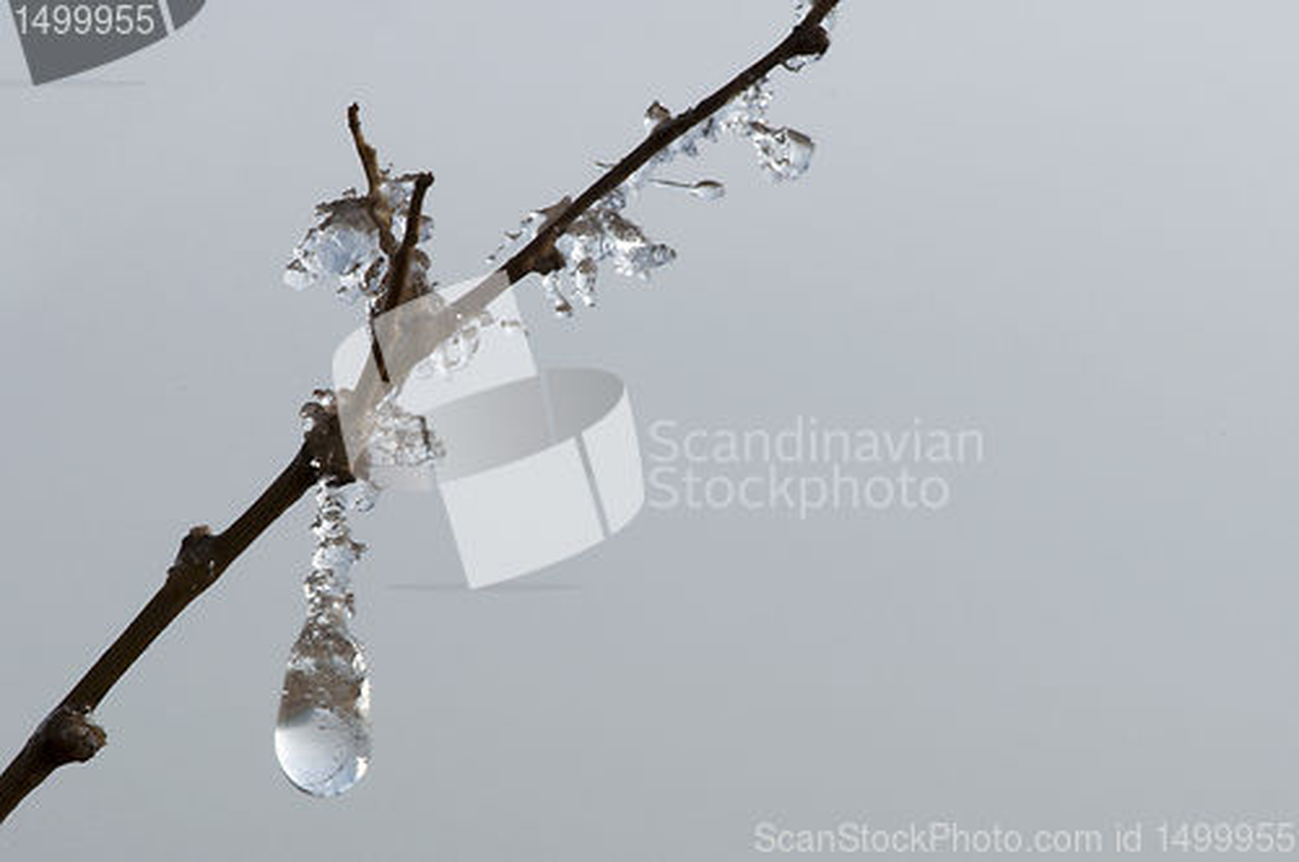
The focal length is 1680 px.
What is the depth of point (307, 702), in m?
0.138
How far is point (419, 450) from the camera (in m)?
0.133
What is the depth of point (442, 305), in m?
0.122
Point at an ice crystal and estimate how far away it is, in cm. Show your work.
Position in the image: (328, 660)
Endpoints: (323, 795), (328, 395)
Size in the image = √((328 - 323)² + (795 - 395)²) = 400 px
True size ≈ 3.3 cm
Distance = focal length · true size / size in the image = 1680 · 3.3 / 400 = 13.9 cm
